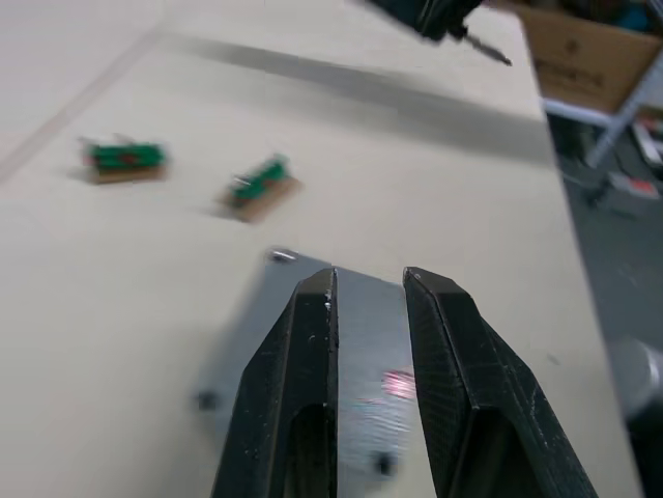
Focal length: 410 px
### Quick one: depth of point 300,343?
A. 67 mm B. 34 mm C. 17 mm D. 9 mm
A. 67 mm

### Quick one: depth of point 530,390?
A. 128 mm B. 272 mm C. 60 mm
C. 60 mm

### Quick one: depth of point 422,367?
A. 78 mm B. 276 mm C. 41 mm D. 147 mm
A. 78 mm

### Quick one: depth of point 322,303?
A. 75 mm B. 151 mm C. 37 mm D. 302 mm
A. 75 mm

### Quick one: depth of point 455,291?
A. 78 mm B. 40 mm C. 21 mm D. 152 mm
A. 78 mm

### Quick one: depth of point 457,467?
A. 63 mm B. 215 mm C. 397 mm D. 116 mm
A. 63 mm

